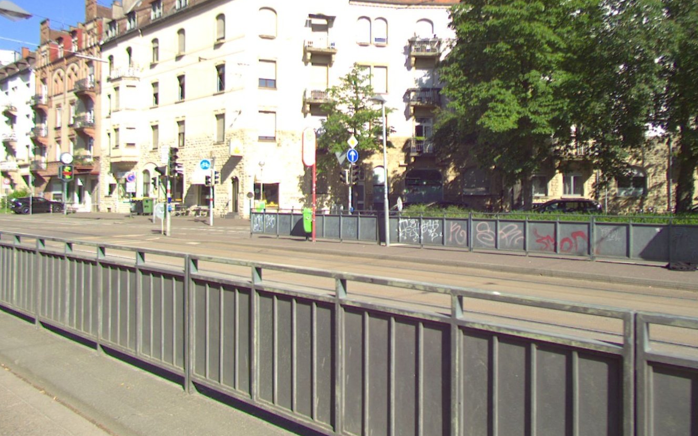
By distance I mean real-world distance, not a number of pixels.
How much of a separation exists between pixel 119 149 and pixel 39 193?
67.1 feet

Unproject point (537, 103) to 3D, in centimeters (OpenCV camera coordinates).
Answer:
(743, -441, 2046)

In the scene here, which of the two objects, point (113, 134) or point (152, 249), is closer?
point (152, 249)

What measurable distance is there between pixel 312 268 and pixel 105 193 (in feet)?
139

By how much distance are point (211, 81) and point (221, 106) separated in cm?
227

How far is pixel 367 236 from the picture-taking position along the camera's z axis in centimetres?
1506

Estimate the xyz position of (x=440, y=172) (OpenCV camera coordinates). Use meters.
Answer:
(6.50, -3.18, 37.36)

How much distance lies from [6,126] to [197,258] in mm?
67127

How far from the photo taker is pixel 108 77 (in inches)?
1868

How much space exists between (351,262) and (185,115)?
101 ft

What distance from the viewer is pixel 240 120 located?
114 ft

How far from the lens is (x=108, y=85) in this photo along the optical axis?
155 feet

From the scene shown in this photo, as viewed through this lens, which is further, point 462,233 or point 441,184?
point 441,184

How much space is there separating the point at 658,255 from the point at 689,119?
46.7 ft

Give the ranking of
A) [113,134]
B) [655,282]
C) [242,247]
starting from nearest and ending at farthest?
[655,282], [242,247], [113,134]

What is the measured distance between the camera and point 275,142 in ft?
116

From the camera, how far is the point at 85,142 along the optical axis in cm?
5037

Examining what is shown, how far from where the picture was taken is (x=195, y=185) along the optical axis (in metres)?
36.5

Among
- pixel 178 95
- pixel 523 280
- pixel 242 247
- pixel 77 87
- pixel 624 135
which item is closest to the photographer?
pixel 523 280

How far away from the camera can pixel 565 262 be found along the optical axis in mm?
11253

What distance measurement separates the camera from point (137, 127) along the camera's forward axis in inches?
1713

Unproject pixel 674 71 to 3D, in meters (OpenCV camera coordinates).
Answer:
(11.89, -5.21, 18.89)
